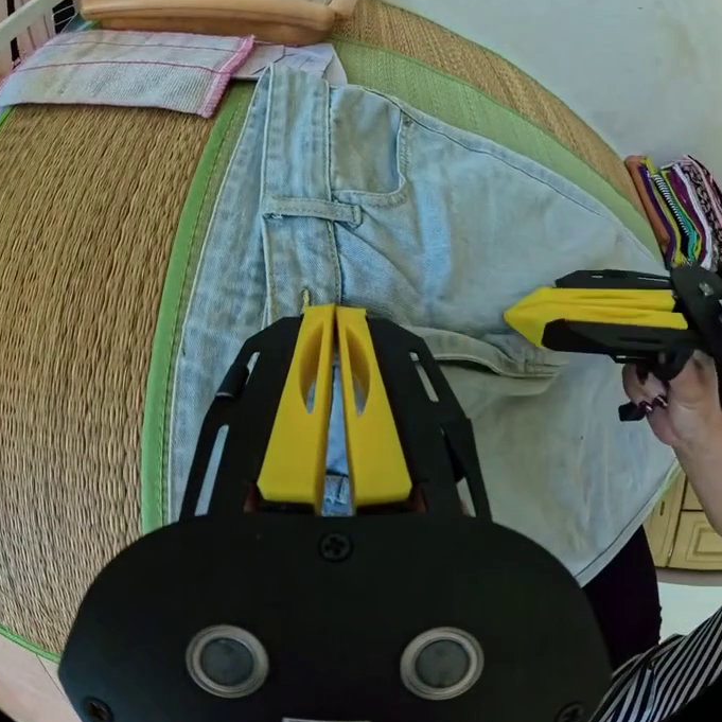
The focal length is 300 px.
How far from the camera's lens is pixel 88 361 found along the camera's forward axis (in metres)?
0.128

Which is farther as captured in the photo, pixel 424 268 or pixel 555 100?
pixel 555 100

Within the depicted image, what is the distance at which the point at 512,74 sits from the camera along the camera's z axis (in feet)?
1.276

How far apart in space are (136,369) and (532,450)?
0.287m

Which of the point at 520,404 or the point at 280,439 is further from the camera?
the point at 520,404

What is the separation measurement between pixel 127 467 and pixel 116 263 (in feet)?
0.399

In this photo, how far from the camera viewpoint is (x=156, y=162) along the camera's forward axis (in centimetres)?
15.2

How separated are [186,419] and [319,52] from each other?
376 millimetres

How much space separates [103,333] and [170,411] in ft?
0.205

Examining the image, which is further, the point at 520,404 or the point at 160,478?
the point at 520,404

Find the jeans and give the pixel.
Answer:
(417, 228)

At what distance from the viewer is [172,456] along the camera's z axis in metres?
0.139

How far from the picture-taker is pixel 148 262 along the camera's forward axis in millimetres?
147

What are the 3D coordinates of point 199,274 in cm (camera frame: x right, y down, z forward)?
(-9.6, -5.0, 15.7)

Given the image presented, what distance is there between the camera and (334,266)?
176 mm

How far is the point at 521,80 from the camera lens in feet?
1.305

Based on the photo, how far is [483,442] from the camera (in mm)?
205

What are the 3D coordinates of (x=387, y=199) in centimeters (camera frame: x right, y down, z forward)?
(2.2, -12.0, 20.5)

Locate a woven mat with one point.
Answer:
(46, 313)
